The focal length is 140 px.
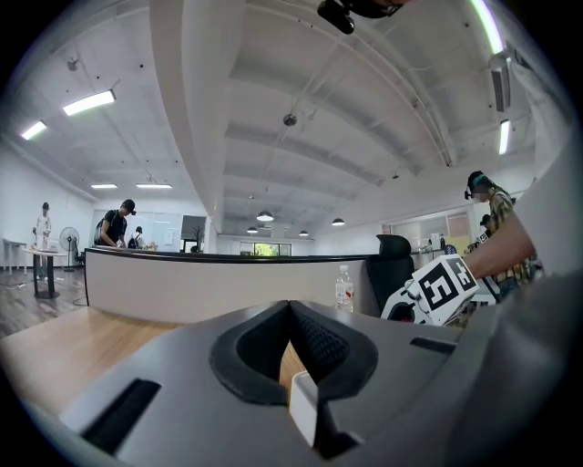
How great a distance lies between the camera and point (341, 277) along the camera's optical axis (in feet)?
1.611

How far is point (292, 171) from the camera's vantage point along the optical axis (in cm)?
387.0

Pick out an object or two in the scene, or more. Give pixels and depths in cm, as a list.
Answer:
- bottle (342, 288): 46.4 cm

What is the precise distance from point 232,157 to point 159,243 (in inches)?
135.16

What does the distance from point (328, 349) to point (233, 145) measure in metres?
3.759

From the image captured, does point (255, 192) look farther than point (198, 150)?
Yes

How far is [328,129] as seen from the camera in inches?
95.87

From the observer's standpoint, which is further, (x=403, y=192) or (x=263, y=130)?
(x=403, y=192)

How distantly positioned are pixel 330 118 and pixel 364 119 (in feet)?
2.378

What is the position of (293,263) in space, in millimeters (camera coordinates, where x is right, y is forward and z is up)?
(28, 595, -123)

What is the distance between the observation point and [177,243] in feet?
11.815

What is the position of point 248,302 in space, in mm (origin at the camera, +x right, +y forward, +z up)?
(-154, 499, -265)

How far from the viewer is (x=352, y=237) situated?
5.277m

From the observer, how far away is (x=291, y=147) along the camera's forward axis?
304.7 cm

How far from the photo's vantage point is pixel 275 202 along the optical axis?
5374 mm

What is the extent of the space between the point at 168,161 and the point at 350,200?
20.596 ft

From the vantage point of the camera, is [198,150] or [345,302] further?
[198,150]

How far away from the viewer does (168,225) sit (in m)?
3.591
